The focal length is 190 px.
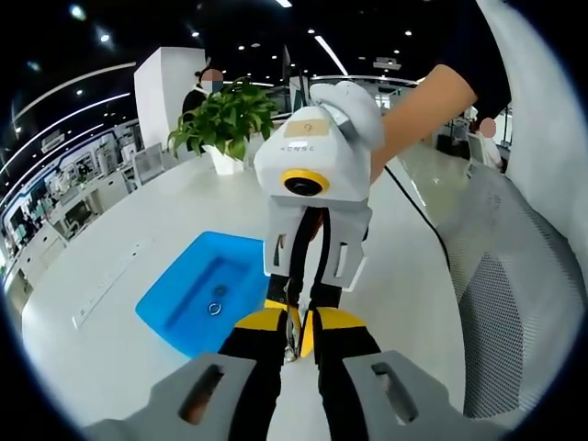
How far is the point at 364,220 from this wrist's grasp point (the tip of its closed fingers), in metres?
0.079

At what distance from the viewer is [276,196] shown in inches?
5.62

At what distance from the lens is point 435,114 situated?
16.1 centimetres

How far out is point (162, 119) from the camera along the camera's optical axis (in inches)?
84.67

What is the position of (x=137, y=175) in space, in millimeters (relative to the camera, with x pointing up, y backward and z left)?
(551, -1684, 1925)

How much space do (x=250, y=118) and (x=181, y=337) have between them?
590mm

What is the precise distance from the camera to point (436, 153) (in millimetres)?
3694

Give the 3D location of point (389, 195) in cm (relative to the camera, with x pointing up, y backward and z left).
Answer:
(6.3, -43.5, -22.3)

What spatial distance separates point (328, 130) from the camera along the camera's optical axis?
91 mm

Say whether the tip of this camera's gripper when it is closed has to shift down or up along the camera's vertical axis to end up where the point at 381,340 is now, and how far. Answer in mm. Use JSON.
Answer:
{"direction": "down", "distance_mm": 70}

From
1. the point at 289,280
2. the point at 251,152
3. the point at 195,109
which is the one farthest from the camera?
the point at 251,152

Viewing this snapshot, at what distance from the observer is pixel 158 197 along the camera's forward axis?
22.45 inches

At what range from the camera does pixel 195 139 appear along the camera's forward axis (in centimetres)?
54.5

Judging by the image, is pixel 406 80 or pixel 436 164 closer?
pixel 436 164

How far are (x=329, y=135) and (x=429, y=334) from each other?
0.229m

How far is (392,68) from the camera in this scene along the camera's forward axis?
12.549 ft

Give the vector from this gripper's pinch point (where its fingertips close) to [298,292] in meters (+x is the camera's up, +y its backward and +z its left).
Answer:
(0.001, -0.034, 0.003)

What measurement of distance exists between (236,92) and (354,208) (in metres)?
0.626

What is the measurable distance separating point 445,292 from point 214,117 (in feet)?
2.202

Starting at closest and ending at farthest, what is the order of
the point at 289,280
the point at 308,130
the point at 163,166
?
the point at 308,130, the point at 289,280, the point at 163,166

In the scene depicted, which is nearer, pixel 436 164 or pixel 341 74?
pixel 436 164

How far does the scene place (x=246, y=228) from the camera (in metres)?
0.365

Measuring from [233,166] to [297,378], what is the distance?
0.657 m

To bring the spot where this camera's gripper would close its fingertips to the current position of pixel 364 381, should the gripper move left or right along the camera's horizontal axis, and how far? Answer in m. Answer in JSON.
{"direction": "right", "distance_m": 0.017}

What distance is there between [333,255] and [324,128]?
8.9 cm

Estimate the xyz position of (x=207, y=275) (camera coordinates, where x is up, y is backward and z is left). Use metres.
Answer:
(-0.082, -0.264, 0.138)
